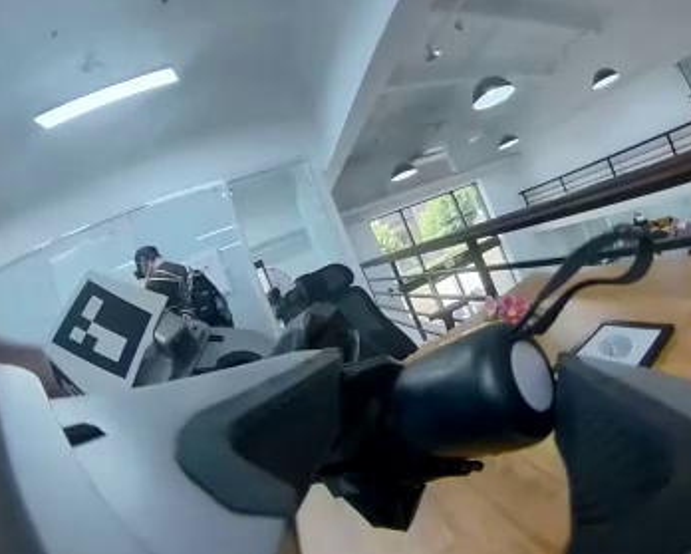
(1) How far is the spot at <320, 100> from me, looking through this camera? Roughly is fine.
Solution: About 2.73 m
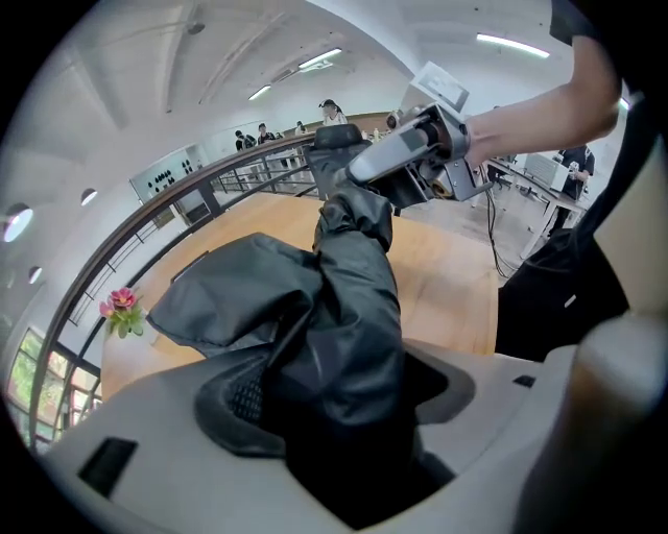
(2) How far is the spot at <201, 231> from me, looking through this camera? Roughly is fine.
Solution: About 0.58 m
